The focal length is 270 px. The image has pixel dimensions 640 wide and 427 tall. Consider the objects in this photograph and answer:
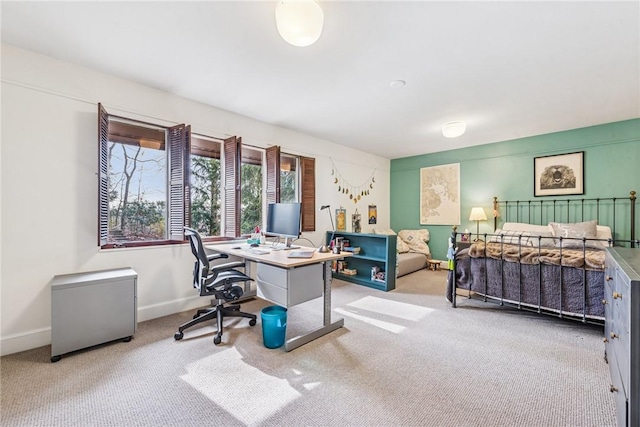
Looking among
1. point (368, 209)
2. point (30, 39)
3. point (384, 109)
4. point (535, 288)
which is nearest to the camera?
point (30, 39)

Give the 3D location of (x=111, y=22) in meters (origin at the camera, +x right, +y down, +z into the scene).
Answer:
(-1.53, -1.40, 1.98)

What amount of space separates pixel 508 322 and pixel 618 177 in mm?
3070

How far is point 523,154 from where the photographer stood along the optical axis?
474cm

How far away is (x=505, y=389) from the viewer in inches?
70.7

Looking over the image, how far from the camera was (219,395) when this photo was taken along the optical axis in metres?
1.74

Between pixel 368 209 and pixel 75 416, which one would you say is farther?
pixel 368 209

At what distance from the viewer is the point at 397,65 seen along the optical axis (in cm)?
250

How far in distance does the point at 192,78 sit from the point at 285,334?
271cm

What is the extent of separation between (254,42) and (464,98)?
2438mm

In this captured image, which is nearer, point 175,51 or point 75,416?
point 75,416

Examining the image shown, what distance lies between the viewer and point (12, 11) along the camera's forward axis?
1879mm

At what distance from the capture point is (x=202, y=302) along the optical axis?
11.1 feet

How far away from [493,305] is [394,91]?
9.48 feet

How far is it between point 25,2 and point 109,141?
127 centimetres

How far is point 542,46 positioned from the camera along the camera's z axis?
7.20ft

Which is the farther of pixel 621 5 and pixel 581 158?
pixel 581 158

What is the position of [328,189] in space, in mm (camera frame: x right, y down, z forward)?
(160, -453, 5105)

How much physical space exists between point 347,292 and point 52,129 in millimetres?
3776

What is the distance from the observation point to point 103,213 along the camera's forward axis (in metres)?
2.60

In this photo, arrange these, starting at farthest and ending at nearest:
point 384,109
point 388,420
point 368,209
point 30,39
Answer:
point 368,209
point 384,109
point 30,39
point 388,420

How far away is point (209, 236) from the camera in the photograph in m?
3.57

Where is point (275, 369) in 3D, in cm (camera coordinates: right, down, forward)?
(-33, 117, 202)
